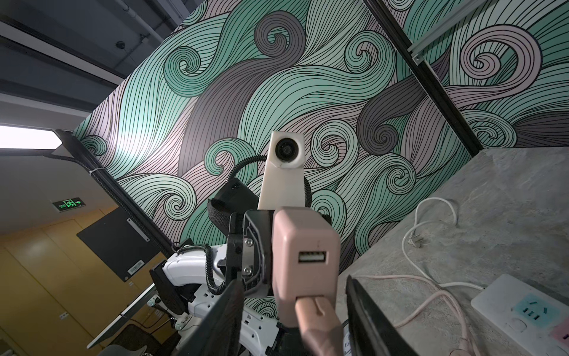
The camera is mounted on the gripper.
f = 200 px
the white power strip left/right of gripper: right
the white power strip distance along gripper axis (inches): 3.9
